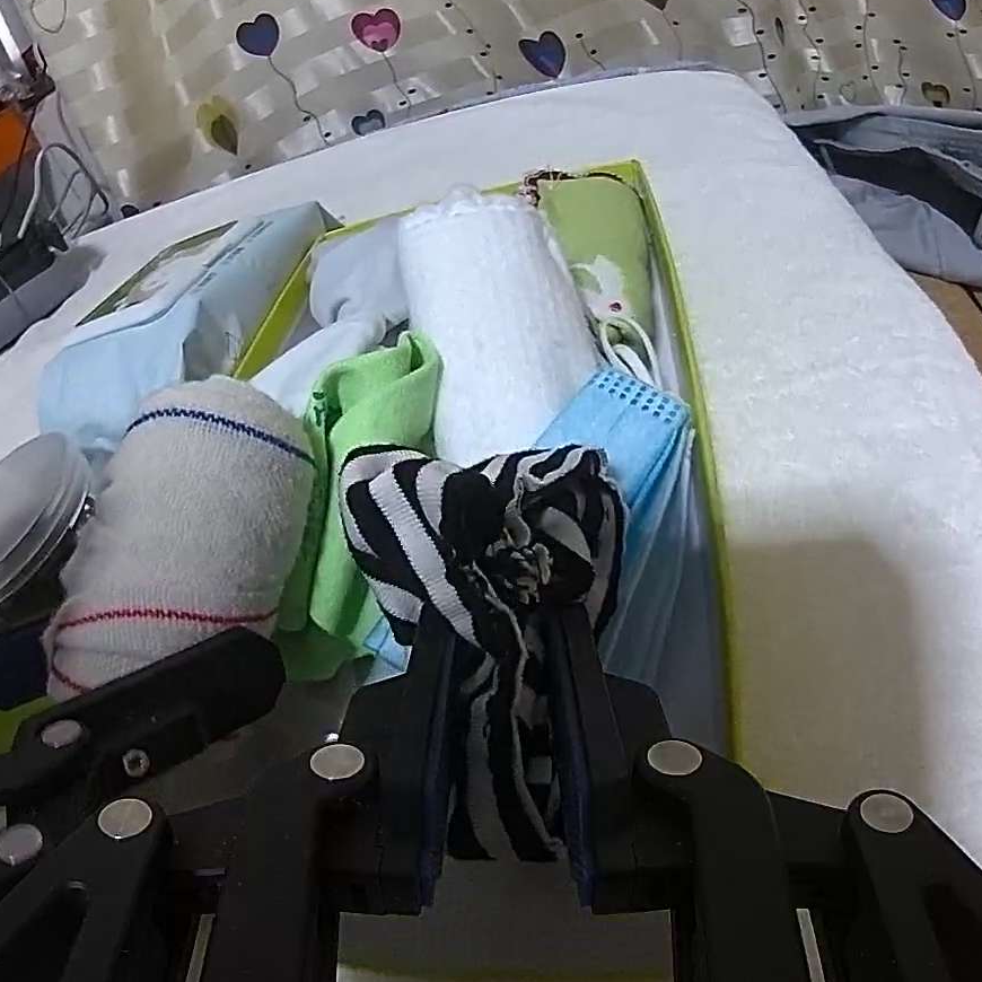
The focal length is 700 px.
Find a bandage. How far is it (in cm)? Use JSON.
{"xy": [196, 519], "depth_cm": 12.1}
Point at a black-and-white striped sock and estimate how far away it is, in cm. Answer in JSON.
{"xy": [490, 531], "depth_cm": 11.5}
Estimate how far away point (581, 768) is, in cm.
7.8
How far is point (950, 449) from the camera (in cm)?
16.3
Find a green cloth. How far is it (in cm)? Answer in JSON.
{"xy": [377, 418], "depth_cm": 15.5}
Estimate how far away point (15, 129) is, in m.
0.709
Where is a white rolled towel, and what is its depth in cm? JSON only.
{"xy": [501, 316], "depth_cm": 16.5}
